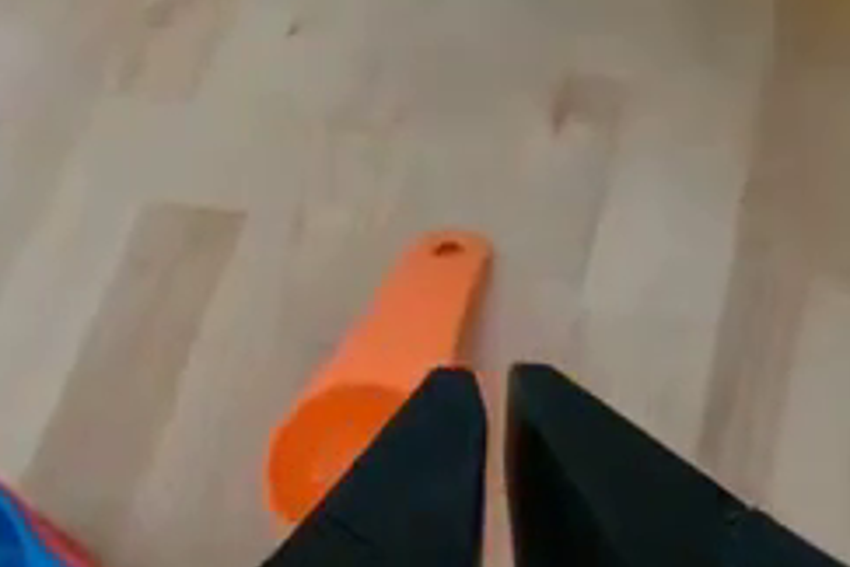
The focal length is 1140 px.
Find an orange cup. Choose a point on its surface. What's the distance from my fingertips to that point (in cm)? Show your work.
Where the fingertips would meet: pixel (496, 425), depth ≈ 11.0 cm
Orange cup: pixel (407, 337), depth ≈ 38.3 cm
Ahead = object depth − fingertip depth = 38.3 − 11.0 = 27.3 cm
Right of the fingertips ≈ -0.5 cm
Down from the fingertips ≈ 1.8 cm
Total distance = √(ahead² + right² + down²) = √(27.3² + (-0.5)² + 1.8²) = 27.4 cm
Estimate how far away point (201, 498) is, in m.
0.399
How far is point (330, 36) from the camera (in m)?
0.492
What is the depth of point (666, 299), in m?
0.391
